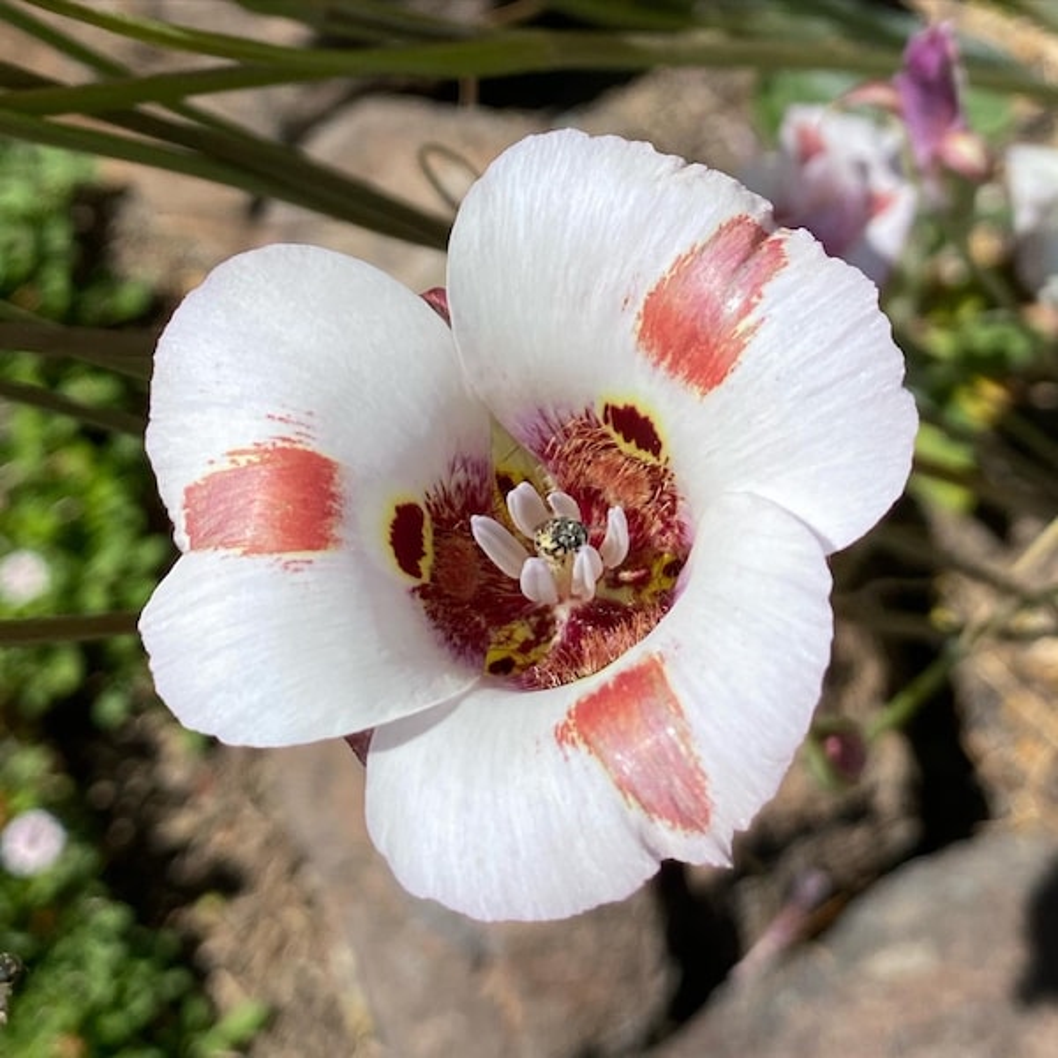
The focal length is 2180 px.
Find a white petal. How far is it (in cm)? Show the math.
Position in the image: (300, 498)
Endpoints: (286, 741), (314, 251)
Apparent span = √((314 - 286)² + (741 - 251)²) = 491 px
Real span ≈ 3.8 cm
Depth = focal length × real span / apparent span = 2180 × 3.8 / 491 = 16.9 cm
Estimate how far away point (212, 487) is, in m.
0.169
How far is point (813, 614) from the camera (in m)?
0.155
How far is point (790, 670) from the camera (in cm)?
15.4
